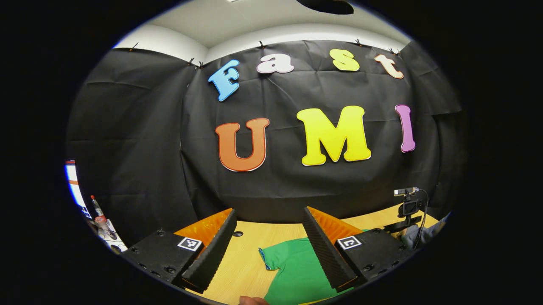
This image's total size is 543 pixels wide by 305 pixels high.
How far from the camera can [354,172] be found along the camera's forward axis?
0.52m

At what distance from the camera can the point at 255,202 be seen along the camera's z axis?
620 millimetres

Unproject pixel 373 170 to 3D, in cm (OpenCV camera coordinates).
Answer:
(47.2, 8.0, 49.0)

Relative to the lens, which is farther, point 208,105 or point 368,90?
point 208,105

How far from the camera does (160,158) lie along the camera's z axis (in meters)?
0.56

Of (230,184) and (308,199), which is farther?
(230,184)

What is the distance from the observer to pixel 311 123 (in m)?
0.60

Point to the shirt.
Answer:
(297, 271)

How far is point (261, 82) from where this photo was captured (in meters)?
0.71

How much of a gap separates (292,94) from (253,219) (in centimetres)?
78.4

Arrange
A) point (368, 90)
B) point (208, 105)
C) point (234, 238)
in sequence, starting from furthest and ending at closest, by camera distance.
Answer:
point (208, 105)
point (368, 90)
point (234, 238)

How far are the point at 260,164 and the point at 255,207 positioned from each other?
243 millimetres

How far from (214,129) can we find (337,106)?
2.249ft

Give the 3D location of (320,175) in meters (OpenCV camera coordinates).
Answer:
(0.216, 0.101, 0.557)

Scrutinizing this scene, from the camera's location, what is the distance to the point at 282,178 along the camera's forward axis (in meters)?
0.60

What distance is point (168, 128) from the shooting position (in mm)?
633

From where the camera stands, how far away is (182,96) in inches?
28.84

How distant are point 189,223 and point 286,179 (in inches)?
25.57
